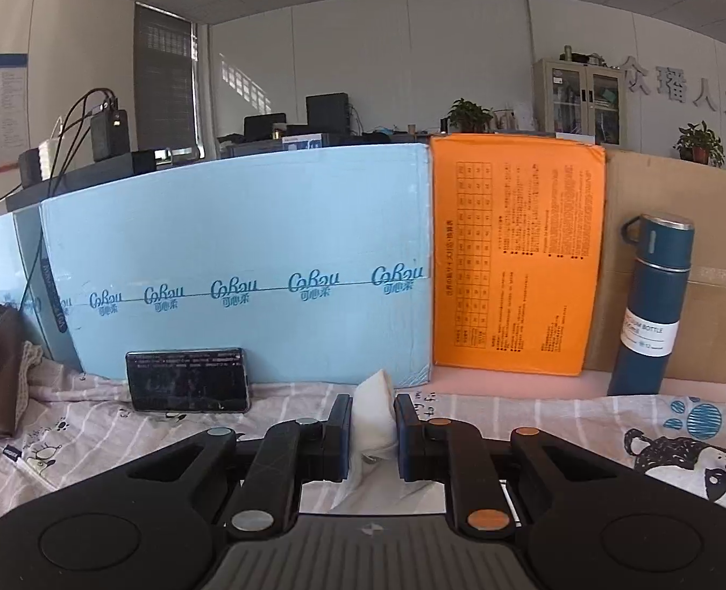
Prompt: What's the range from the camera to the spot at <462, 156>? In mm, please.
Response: Somewhere near 424 millimetres.

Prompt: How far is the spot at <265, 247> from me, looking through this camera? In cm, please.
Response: About 41.1 centimetres from the camera.

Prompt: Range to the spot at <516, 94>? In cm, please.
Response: It's roughly 346.9 centimetres from the lens.

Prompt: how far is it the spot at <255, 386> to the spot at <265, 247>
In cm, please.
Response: That's roughly 17.3 centimetres.

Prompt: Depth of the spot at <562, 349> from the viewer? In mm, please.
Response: 458 millimetres, roughly.

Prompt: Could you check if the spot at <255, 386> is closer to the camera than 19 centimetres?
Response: Nope.

